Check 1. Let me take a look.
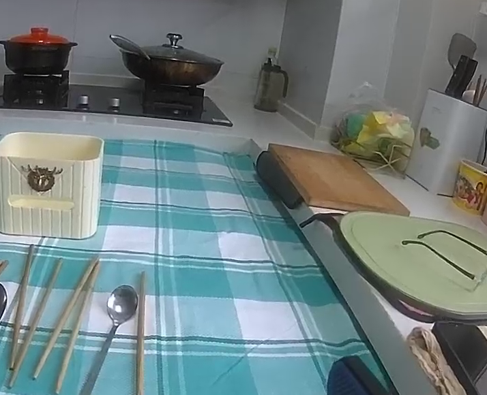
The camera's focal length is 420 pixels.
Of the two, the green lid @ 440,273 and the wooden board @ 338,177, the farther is the wooden board.
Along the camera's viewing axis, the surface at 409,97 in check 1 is 109.1 cm out.
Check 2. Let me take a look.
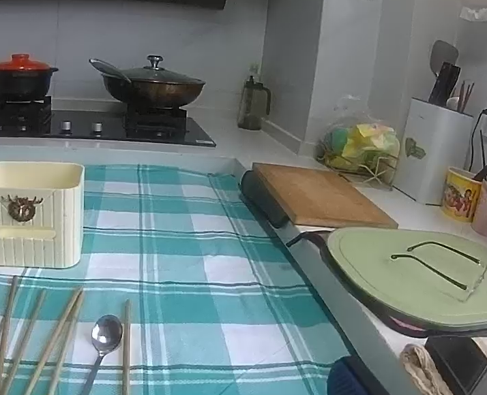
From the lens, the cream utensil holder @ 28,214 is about 51.1 cm away.
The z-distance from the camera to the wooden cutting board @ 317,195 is 81.1 cm.
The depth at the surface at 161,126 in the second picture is 122.4 cm.
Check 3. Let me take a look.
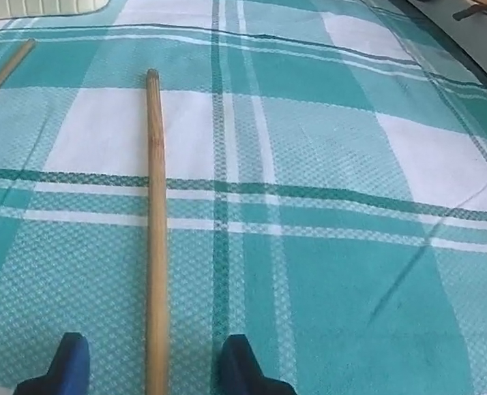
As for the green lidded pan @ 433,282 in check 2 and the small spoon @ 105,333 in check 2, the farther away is the green lidded pan.
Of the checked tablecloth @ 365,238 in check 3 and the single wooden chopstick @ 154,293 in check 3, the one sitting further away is the checked tablecloth.
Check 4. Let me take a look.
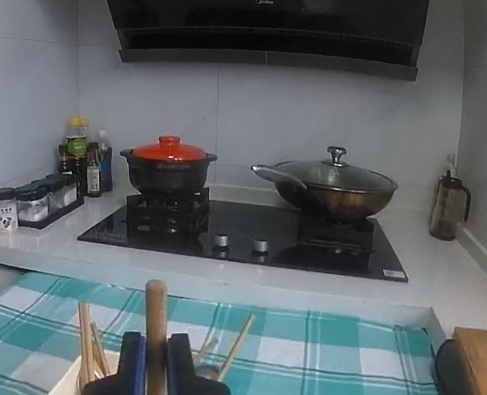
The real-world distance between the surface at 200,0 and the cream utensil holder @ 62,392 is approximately 99.2 cm.
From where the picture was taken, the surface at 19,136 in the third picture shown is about 18.4 cm away.
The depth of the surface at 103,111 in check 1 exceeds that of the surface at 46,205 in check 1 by 53.3 cm.
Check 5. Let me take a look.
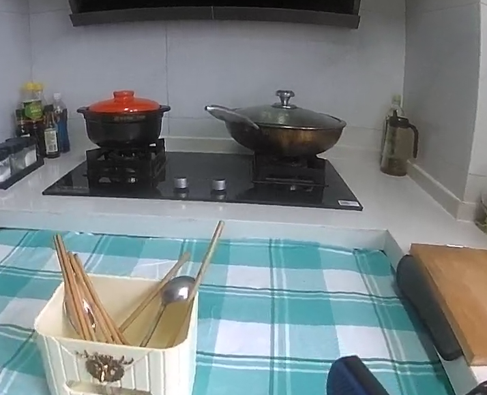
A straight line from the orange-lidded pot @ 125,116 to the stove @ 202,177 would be 24.8 cm long.
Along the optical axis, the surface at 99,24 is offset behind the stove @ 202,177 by 17.4 cm.
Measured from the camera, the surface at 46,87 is 129.1 cm away.
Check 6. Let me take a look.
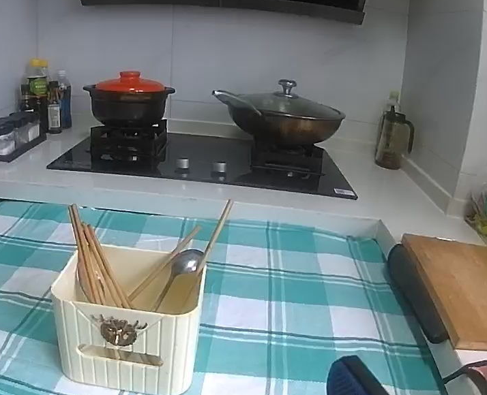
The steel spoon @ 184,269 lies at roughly 48.7 cm from the camera.
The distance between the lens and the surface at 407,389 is 49.0 cm.
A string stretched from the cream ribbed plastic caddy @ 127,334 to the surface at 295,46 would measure 113.6 cm.
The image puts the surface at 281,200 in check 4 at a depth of 129.9 cm.
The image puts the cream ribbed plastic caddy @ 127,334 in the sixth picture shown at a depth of 39.8 cm.
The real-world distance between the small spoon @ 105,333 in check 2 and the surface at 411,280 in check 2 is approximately 40.4 cm.
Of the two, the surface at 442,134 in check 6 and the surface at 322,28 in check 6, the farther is the surface at 322,28 in check 6.
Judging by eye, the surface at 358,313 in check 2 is 48.7 cm from the camera.
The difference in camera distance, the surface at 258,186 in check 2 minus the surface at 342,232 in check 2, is 20.8 cm.
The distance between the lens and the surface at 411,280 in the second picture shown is 54.3 cm.
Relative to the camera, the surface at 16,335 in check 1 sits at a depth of 36.9 cm.
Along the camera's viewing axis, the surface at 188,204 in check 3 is 16.9 cm out.
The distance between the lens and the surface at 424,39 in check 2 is 101.5 cm.
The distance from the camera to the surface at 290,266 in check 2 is 69.3 cm.
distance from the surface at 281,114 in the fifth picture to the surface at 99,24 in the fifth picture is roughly 69.8 cm
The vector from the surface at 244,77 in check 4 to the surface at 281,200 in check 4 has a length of 39.1 cm.
